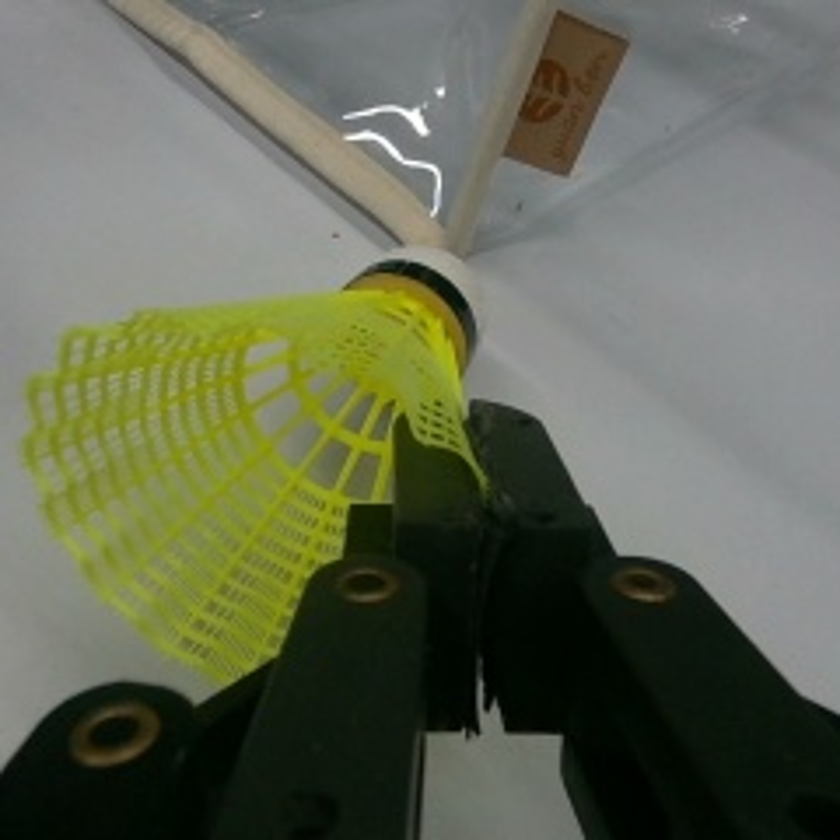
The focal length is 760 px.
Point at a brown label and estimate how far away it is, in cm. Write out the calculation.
Position in the image: (568, 71)
Endpoints: (530, 82), (597, 112)
Size in pixels = sqrt((597 - 530)^2 + (112 - 82)^2) = 73 px
Real size: about 1.6 cm
Distance from the camera = focal length * real size / size in pixels = 760 * 1.6 / 73 = 16.7 cm
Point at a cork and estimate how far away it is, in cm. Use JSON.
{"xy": [418, 285], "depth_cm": 11.2}
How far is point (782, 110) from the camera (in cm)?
23.6
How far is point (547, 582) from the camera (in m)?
0.073
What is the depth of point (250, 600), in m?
0.098
